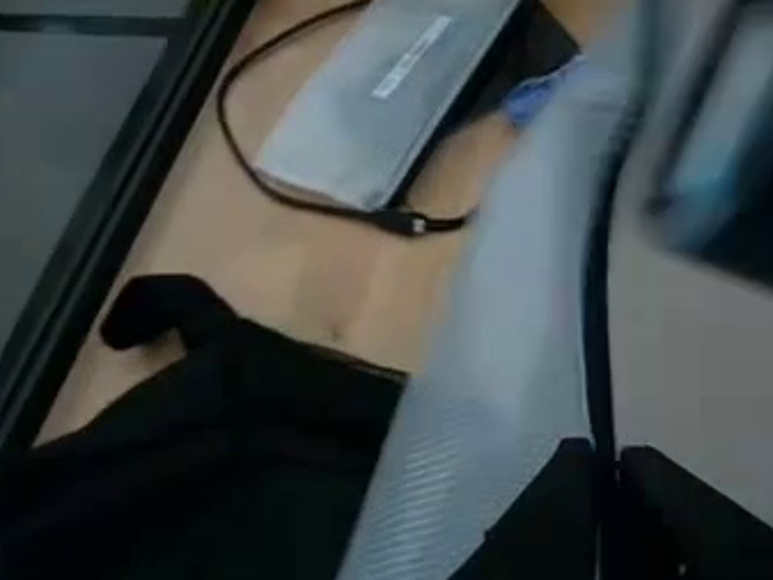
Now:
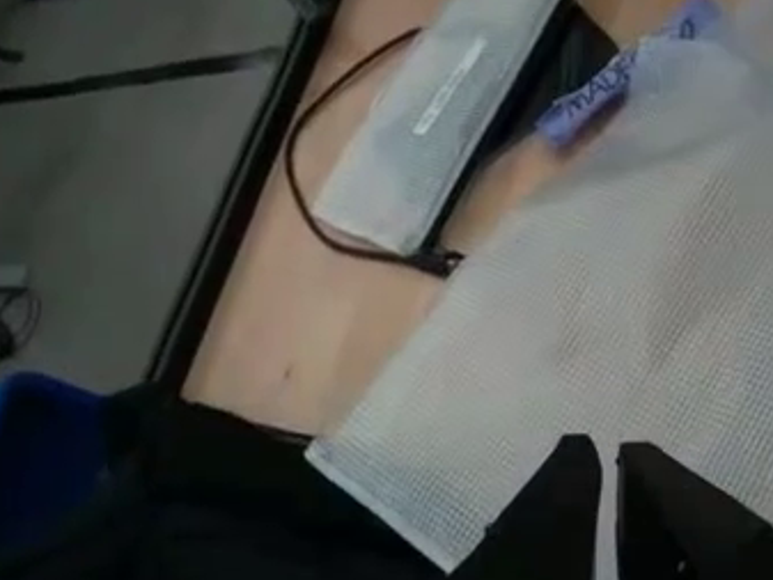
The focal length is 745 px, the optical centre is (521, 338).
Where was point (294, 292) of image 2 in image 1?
[232, 241]
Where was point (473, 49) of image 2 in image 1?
[437, 23]
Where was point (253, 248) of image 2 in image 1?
[178, 194]
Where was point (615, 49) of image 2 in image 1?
[576, 46]
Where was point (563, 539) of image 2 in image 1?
on the gripper
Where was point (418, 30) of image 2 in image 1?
[369, 0]
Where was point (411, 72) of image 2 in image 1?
[367, 37]
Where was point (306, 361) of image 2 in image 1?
[250, 310]
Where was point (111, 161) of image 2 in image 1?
out of view
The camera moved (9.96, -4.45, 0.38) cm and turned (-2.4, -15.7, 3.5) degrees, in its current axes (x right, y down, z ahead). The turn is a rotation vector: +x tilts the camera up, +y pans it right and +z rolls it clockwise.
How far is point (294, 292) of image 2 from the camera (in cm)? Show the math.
In image 1: (232, 241)
Lens distortion: small
With the camera's turn undone = (232, 241) rotated by (2.4, 15.7, -3.5) degrees = (442, 227)
Shift in x = 442 - 294 = 148 px
Pixels from centre = 442 - 521 = -79 px
Depth = (focal length * move right - pixels from centre * move ahead) / shift = (745 * 9.96 - (-79) * 0.38) / 148 = (7420.2 - (-30.02)) / 148 = 7450.22 / 148 = 50.3 cm
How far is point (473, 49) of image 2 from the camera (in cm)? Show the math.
In image 1: (437, 23)
Lens distortion: small
With the camera's turn undone = (437, 23) rotated by (2.4, 15.7, -3.5) degrees = (622, -16)
Shift in x = 622 - 473 = 149 px
Pixels from centre = 622 - 521 = 101 px
Depth = (focal length * move right - pixels from centre * move ahead) / shift = (745 * 9.96 - 101 * 0.38) / 149 = (7420.2 - 38.38) / 149 = 7381.82 / 149 = 49.5 cm
